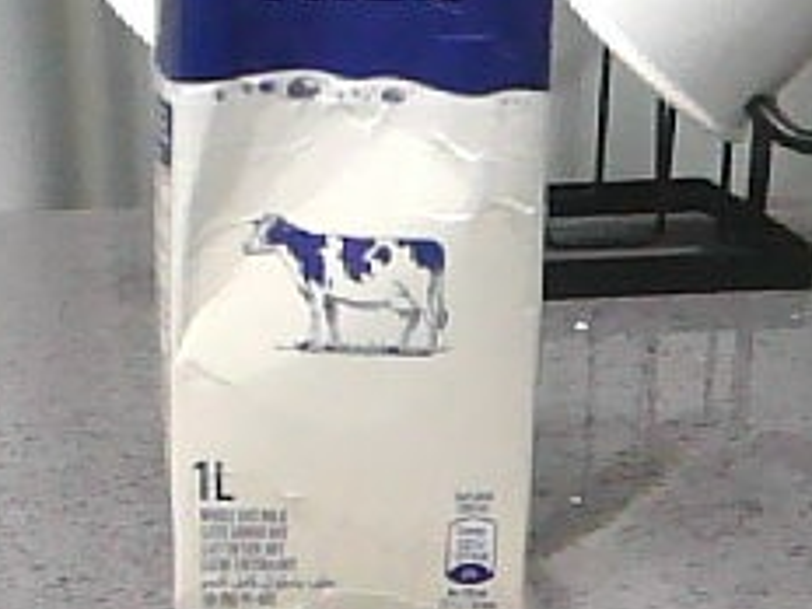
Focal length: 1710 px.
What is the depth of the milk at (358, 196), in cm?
32.0
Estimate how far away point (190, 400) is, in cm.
33.3
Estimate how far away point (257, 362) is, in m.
0.330
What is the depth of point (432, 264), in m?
0.322
